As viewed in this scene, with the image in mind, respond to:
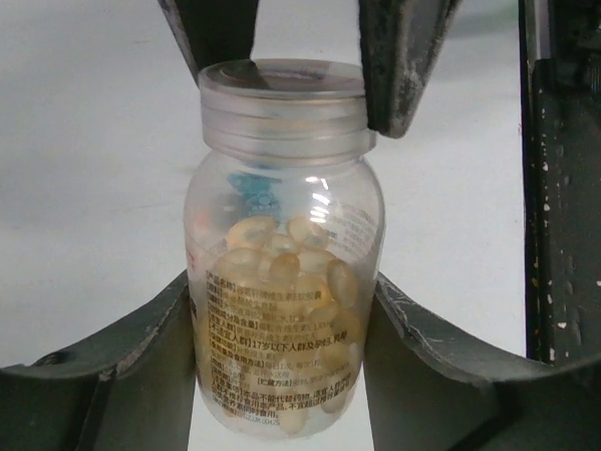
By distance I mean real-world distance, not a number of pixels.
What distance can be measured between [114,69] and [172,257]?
9.59 inches

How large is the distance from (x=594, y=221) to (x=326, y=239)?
29.2cm

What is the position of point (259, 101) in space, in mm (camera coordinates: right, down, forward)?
(-7, -22, 78)

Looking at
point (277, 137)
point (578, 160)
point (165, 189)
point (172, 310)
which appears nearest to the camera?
point (277, 137)

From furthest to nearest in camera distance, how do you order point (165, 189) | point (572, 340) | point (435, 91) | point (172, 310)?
point (165, 189) > point (435, 91) > point (572, 340) > point (172, 310)

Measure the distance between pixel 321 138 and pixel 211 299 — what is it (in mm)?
48

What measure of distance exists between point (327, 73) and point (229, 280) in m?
0.049

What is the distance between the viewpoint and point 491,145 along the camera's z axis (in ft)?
1.132

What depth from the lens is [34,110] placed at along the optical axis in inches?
19.06

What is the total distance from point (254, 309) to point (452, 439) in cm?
4.9

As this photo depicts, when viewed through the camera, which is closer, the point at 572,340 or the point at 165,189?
the point at 572,340

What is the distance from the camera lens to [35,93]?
0.494 meters

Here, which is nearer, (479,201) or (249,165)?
(249,165)

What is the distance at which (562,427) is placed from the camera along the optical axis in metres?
0.043

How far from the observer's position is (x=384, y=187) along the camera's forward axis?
35.4 centimetres

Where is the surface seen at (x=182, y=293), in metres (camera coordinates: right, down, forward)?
(-0.031, 0.018, 0.114)

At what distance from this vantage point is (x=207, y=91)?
3.35 inches

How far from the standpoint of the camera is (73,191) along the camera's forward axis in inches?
16.89

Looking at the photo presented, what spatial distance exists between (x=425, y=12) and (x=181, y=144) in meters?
0.373

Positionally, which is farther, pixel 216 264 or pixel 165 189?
pixel 165 189

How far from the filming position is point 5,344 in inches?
15.21

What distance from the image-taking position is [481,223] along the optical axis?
0.326 meters

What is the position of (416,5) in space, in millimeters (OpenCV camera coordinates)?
(18, -35, 68)
